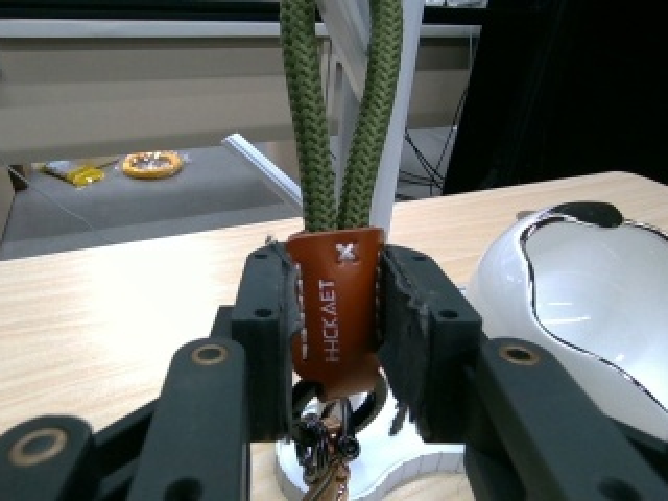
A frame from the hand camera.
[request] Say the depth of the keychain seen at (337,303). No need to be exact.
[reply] 10 centimetres, roughly.
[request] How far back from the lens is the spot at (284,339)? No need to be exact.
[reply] That's 8 centimetres.
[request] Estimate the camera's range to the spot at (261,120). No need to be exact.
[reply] Estimated at 148 centimetres.
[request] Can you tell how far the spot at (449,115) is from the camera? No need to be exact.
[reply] Close to 177 centimetres.
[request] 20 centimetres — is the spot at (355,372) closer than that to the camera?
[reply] yes
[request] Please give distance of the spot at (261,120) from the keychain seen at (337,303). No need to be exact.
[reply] Estimated: 147 centimetres.
